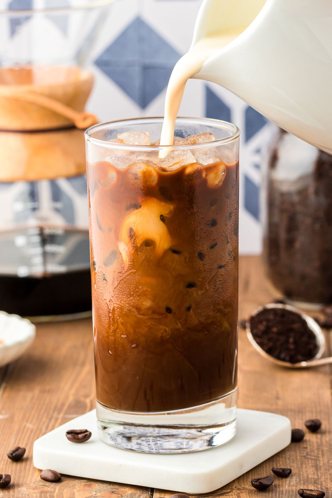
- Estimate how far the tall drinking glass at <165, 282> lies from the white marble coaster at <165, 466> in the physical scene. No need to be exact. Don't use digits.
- eight centimetres
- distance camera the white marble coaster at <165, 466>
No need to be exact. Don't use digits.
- forty-six centimetres
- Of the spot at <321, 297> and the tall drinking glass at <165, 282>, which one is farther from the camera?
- the spot at <321, 297>
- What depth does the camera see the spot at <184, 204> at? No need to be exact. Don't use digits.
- forty-five centimetres
